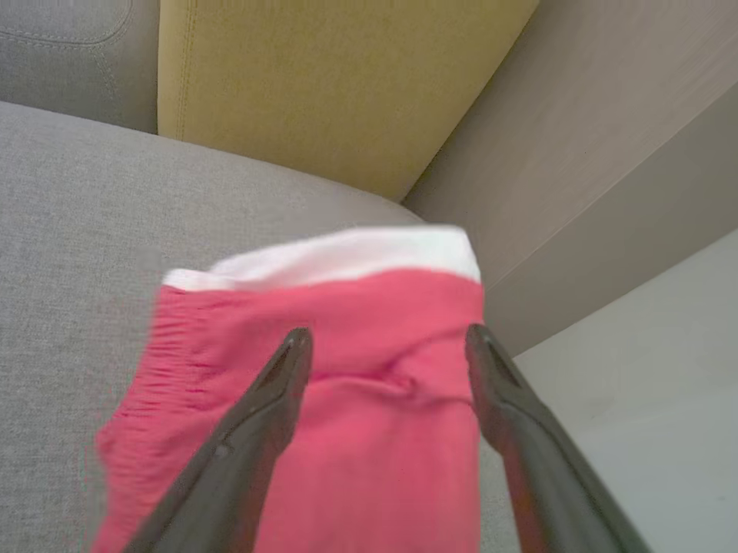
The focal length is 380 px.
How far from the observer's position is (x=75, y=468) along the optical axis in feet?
0.50

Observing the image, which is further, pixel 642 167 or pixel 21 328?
pixel 642 167

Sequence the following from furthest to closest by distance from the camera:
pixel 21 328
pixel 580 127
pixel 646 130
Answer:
pixel 580 127, pixel 646 130, pixel 21 328

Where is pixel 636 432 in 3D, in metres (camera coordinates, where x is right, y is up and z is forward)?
(0.380, -0.221, 0.502)

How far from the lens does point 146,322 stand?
0.664 feet

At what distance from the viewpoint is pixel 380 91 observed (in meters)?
0.37

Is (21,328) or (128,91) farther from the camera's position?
(128,91)

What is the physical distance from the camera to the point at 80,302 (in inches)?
7.64

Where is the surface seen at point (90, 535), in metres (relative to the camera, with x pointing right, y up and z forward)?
(-0.112, -0.104, 0.143)

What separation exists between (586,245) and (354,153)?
26.9 cm

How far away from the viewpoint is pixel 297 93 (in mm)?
363

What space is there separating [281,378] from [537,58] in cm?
44.8

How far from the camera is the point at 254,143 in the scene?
401 mm

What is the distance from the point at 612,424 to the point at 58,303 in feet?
2.19

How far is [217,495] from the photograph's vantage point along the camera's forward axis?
0.06 m

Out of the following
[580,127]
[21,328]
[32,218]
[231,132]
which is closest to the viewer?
[21,328]

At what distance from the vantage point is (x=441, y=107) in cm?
40.1

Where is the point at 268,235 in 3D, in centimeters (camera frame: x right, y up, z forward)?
(-7.3, 3.0, 28.4)

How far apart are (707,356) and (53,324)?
601mm

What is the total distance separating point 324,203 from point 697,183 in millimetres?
335

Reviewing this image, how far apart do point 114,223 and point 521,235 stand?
1.169ft

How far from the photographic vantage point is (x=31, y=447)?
15.1cm

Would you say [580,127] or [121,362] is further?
[580,127]
